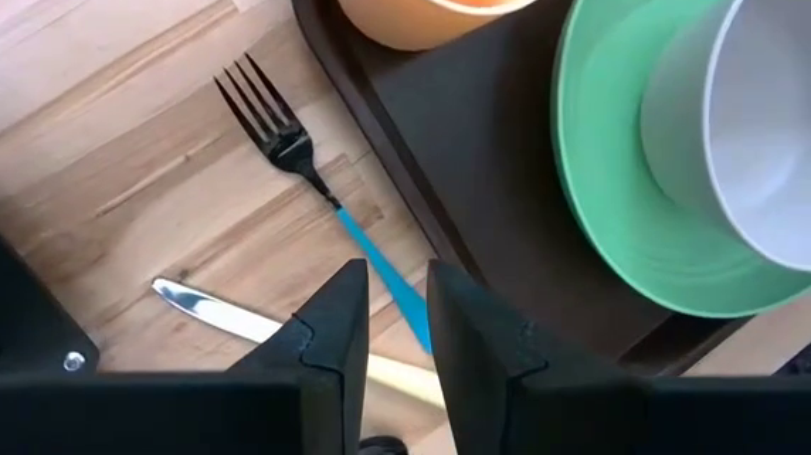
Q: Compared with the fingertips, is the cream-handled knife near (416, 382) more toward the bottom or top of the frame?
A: The cream-handled knife near (416, 382) is nearer the bottom of the frame than the fingertips.
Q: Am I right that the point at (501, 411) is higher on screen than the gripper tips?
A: No.
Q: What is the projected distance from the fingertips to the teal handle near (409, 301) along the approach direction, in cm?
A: Something like 13.8 centimetres.
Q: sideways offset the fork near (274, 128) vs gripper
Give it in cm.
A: Close to 5.6 centimetres left.
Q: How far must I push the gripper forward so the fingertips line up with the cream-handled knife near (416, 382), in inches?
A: Approx. 4.8 inches.
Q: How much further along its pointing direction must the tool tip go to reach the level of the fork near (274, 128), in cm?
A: 14.5 centimetres forward.
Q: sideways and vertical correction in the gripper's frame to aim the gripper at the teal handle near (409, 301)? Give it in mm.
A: Shift 18 millimetres right and 90 millimetres down.
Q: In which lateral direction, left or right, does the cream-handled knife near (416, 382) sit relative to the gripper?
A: Should be right.
